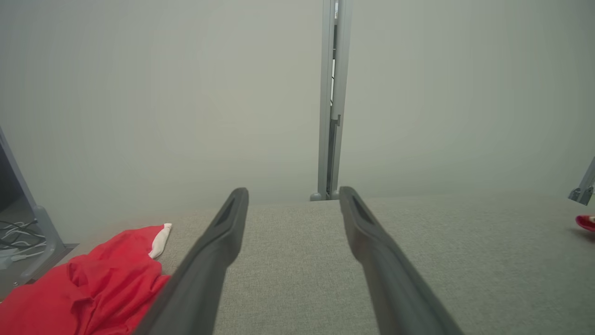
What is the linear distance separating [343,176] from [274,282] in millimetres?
548

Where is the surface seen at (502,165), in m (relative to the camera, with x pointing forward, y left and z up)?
(0.786, -0.721, 0.039)

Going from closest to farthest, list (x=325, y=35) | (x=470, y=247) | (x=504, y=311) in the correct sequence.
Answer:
(x=504, y=311)
(x=470, y=247)
(x=325, y=35)

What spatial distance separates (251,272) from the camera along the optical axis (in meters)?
0.298

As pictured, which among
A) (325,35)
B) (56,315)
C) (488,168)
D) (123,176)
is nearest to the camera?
(56,315)

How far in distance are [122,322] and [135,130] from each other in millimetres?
601

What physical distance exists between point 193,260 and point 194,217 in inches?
16.75

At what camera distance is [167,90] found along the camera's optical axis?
2.032 ft

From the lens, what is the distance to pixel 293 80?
0.637 metres

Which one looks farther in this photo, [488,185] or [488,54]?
[488,185]

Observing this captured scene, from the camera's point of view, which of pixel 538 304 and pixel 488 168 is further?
pixel 488 168

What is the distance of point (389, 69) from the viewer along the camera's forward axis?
0.649 metres

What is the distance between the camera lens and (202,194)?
0.753m

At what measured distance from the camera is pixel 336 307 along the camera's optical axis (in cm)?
24.9

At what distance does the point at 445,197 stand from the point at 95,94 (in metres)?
0.928

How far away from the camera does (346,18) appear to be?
59.3 centimetres

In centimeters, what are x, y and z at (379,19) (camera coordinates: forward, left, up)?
(59.7, -21.4, 41.7)

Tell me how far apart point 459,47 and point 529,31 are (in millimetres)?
216

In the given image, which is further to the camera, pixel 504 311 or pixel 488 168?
pixel 488 168

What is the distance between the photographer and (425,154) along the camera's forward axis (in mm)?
759

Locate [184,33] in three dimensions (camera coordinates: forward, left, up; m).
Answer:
(0.570, 0.290, 0.364)

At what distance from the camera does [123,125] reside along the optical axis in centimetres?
64.5

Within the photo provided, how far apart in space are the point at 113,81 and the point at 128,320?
2.107ft
